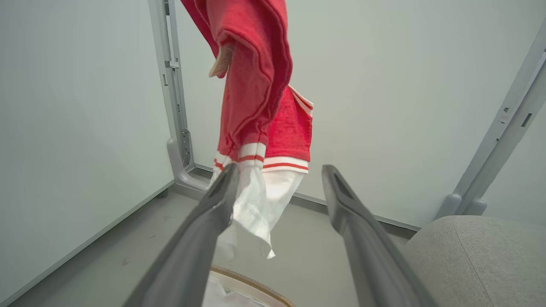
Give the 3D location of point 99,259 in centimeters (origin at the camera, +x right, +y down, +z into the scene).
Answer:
(-50.9, 31.4, 59.0)

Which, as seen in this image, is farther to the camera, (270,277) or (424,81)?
(270,277)

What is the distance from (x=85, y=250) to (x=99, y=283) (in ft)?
0.464

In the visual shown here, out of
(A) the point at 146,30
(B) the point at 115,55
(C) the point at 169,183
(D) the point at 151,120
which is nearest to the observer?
(B) the point at 115,55

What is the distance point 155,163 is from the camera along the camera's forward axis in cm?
70.1

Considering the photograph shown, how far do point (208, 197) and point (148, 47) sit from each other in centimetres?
67.1

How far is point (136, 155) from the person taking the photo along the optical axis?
2.065 ft

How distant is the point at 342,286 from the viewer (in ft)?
1.881

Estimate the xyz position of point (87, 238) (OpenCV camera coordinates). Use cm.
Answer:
(-49.8, 23.0, 53.8)

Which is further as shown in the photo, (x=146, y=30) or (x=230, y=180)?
(x=146, y=30)

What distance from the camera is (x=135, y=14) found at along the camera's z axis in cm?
52.4

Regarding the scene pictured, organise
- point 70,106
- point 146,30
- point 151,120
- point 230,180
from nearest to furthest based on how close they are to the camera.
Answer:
point 230,180 → point 70,106 → point 146,30 → point 151,120

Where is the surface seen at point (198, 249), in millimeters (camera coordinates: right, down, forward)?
(-24, 31, 67)

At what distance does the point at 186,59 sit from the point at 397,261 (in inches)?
32.45

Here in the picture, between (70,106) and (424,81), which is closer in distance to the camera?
(70,106)

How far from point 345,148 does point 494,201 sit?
1.466ft

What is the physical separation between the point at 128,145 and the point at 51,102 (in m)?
0.210

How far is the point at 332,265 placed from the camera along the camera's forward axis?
0.631m

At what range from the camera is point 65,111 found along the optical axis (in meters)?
0.435

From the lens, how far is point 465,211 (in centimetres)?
60.4

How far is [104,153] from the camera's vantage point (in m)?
0.534

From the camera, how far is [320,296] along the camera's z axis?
0.547m

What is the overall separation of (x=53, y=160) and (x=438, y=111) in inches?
36.59
